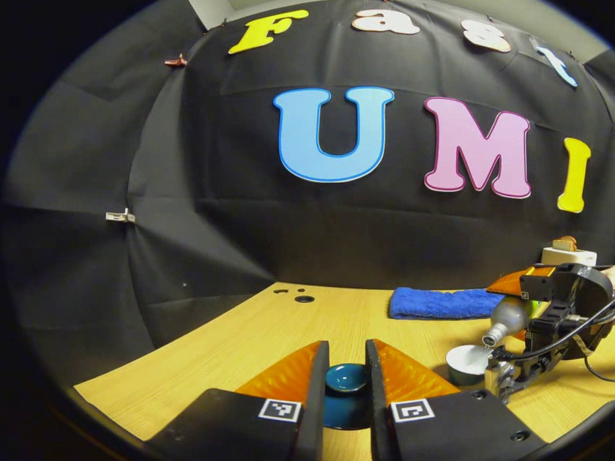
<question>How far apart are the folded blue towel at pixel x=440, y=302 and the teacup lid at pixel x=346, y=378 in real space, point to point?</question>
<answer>49.3 cm</answer>
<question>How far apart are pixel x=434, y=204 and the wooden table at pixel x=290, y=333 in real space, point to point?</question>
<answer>51.4 cm</answer>
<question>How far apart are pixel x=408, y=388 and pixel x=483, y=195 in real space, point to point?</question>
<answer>67.1 cm</answer>
